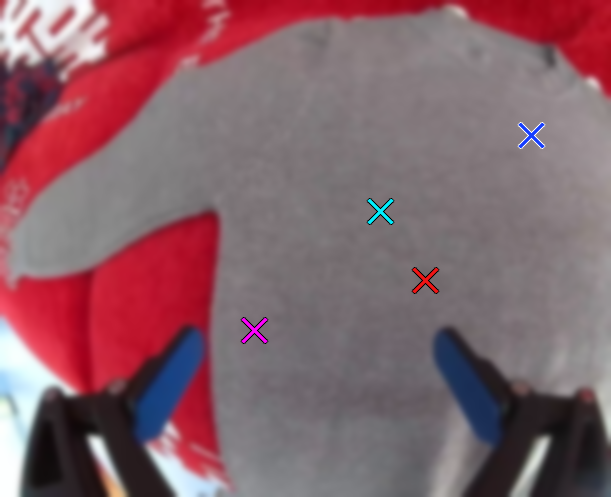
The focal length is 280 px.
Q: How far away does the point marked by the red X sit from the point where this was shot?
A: ~13.0 centimetres
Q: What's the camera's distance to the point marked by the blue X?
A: ~12.6 centimetres
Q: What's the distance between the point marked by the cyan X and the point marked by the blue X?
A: ~12.4 centimetres
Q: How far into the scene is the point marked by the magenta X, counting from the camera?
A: ~14.5 centimetres
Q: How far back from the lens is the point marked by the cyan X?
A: ~14.0 centimetres
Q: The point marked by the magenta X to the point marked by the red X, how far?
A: ~9.5 centimetres
